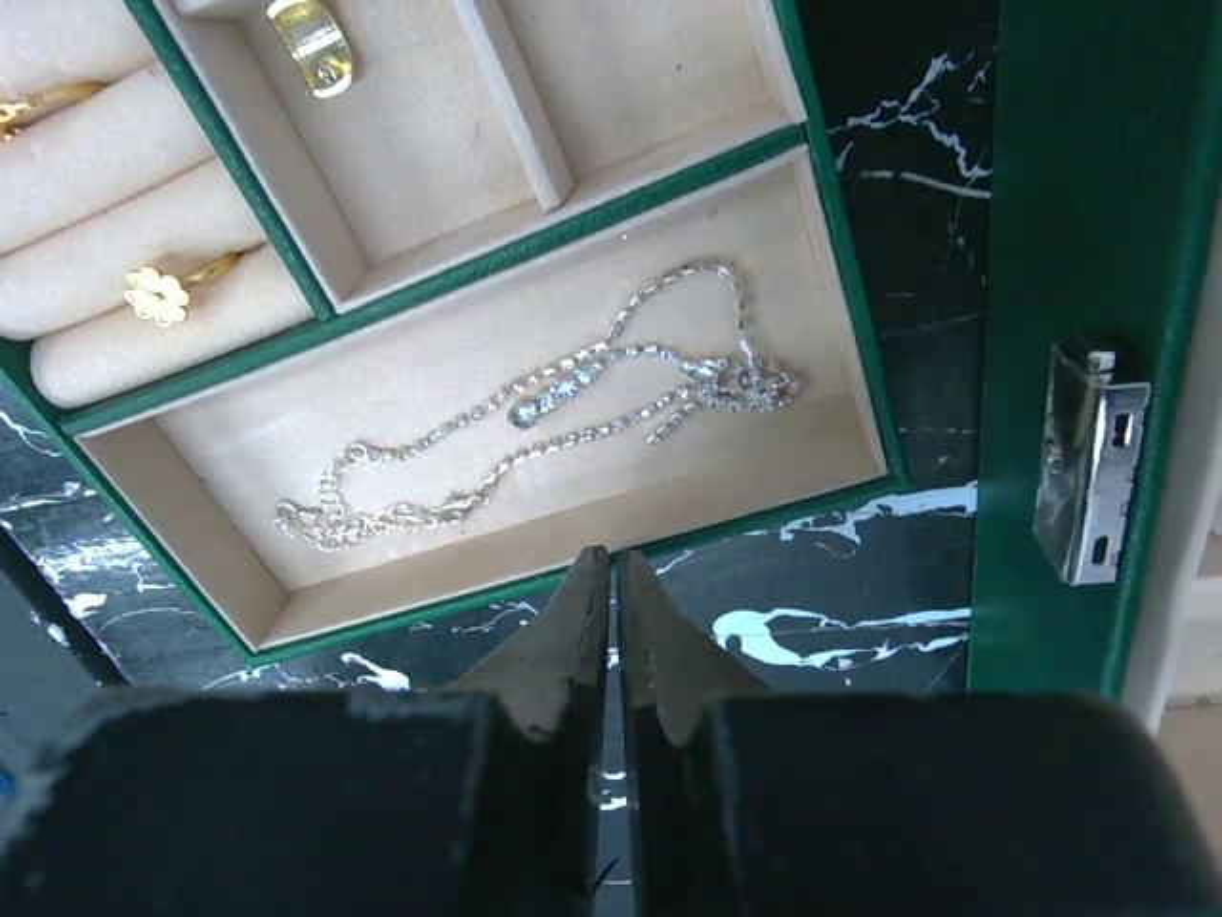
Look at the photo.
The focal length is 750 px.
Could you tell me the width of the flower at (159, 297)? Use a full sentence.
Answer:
The flower at (159, 297) is roughly 1.1 cm across.
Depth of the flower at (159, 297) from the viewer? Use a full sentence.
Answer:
The flower at (159, 297) is at a depth of 12.7 cm.
